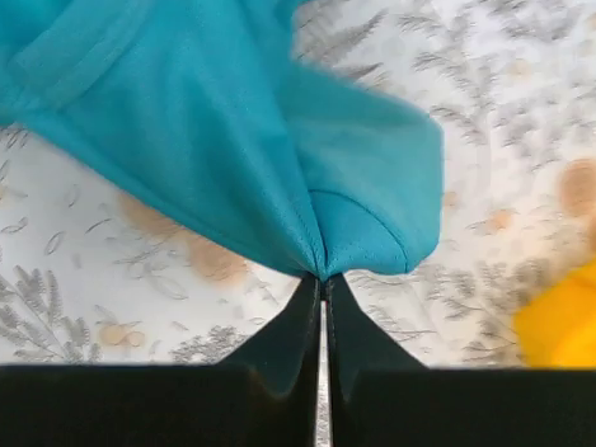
What is the true 3D distance from pixel 197,330 to pixel 554,114, in inches? No need to be exact. Number only.
10
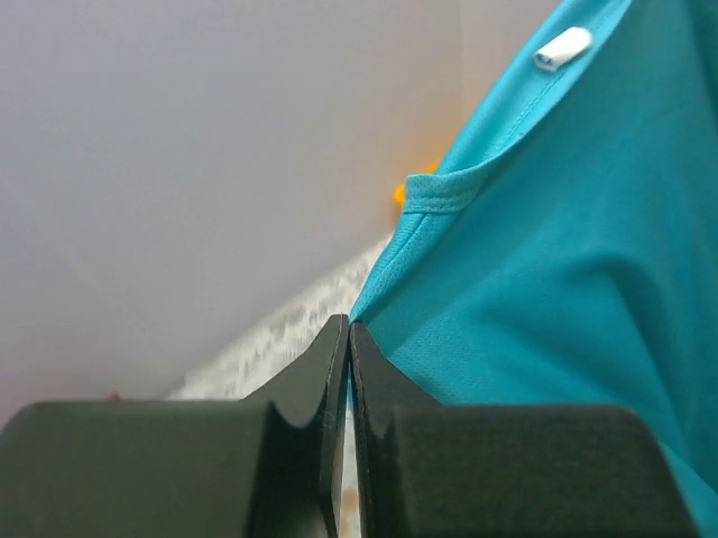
What is the true 3D distance from pixel 140,336 to pixel 171,239, in inches? No need to be exact. Number only.
7
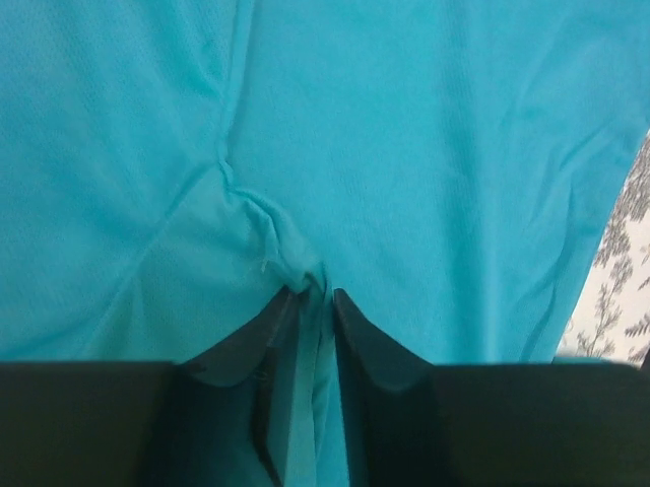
What is the true 3D distance from pixel 142,254 to pixel 588,236, in inches? No need to be exact. Number only.
9
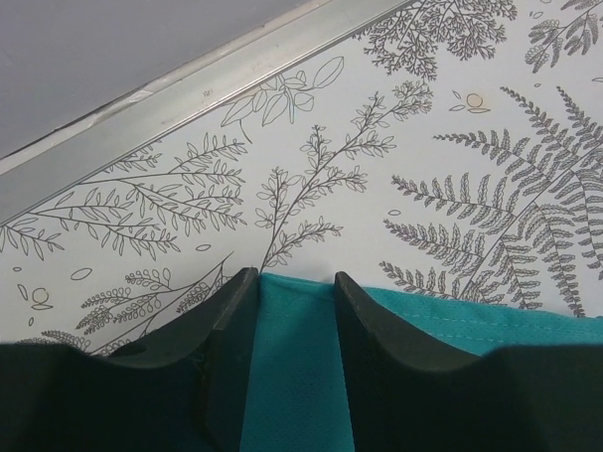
What is the true 3D distance from pixel 161,376 to pixel 80,151, in inches? No need to be exact. Number only.
6
